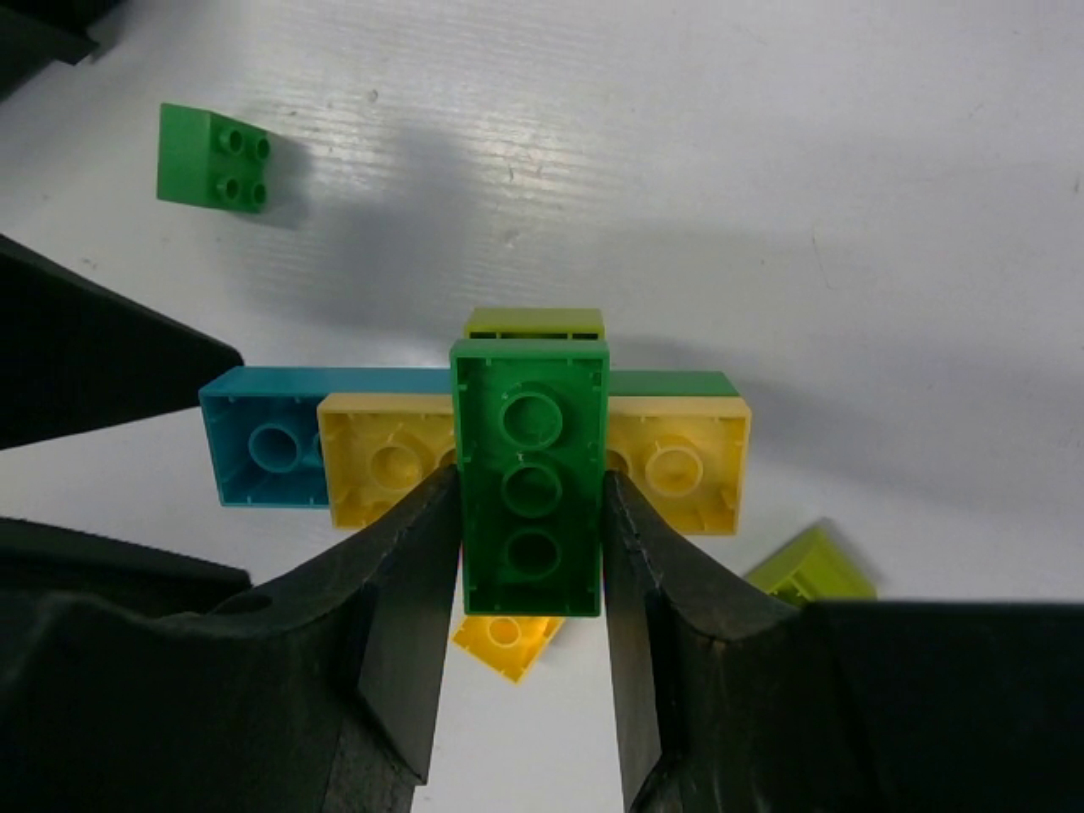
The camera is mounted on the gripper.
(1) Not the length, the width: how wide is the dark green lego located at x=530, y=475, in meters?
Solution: 0.030
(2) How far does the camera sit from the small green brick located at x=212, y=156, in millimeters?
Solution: 222
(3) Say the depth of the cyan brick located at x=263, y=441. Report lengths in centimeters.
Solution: 16.3
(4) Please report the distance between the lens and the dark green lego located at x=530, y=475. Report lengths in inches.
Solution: 5.6
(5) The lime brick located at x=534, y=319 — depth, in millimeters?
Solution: 156
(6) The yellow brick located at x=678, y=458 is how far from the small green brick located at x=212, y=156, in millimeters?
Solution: 185
